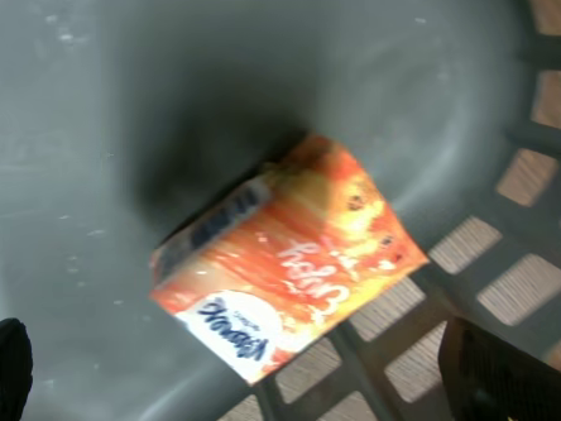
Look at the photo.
Input: What is the depth value of the orange Kleenex tissue pack? Report lengths in millimetres. Number only.
Output: 118
Input: Determine whether the orange Kleenex tissue pack is wider than 38 millimeters. (yes/no)
Output: Yes.
